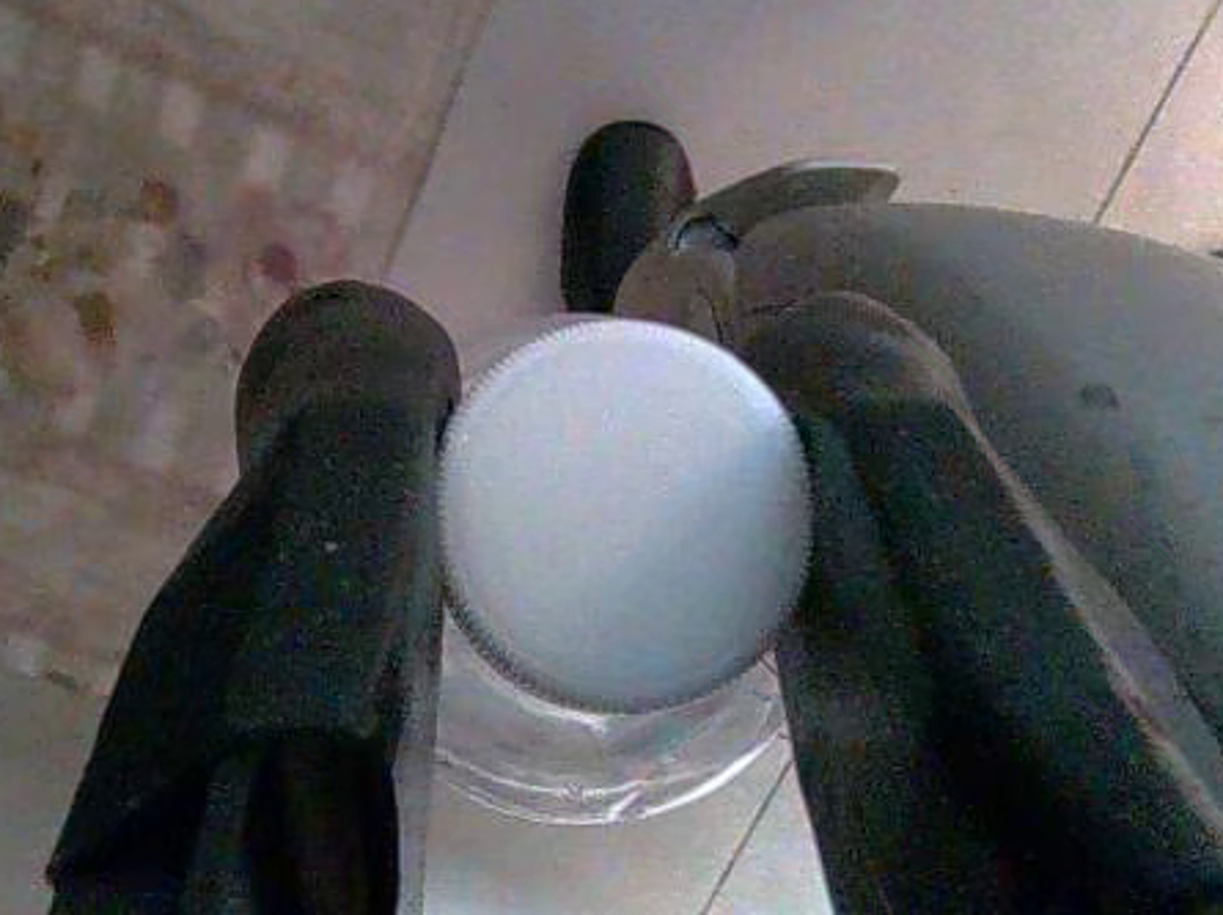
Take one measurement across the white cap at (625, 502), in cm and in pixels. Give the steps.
Actual size ≈ 2.7 cm
Edges: (625, 320), (625, 710)
Size in the image = 710 - 320 = 390 px
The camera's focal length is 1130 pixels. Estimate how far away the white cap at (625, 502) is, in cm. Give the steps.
Distance from the camera = focal length * actual size / size in the image = 1130 * 2.7 / 390 = 7.8 cm
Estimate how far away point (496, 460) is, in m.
0.079
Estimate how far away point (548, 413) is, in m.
0.080
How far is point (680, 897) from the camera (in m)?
0.694
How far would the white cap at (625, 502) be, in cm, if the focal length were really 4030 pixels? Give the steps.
Distance from the camera = focal length * actual size / size in the image = 4030 * 2.7 / 390 = 27.9 cm
